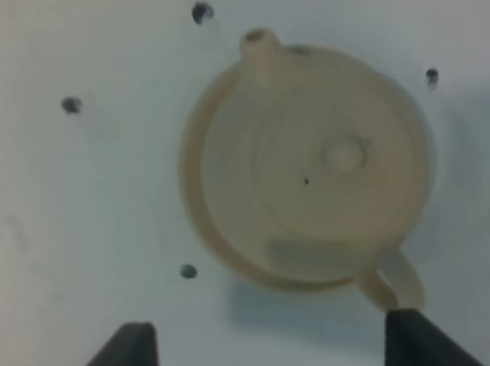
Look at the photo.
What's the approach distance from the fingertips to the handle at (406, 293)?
0.09 m
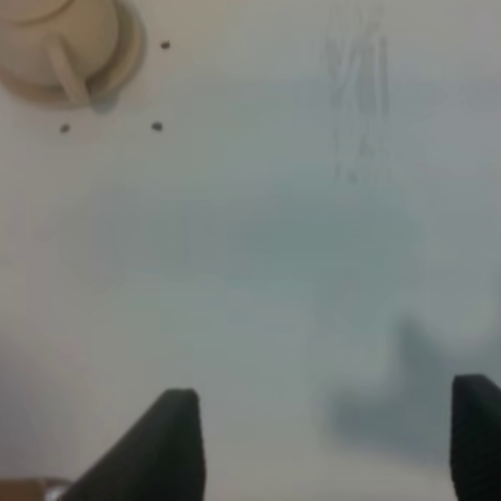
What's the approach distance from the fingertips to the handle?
0.34 m
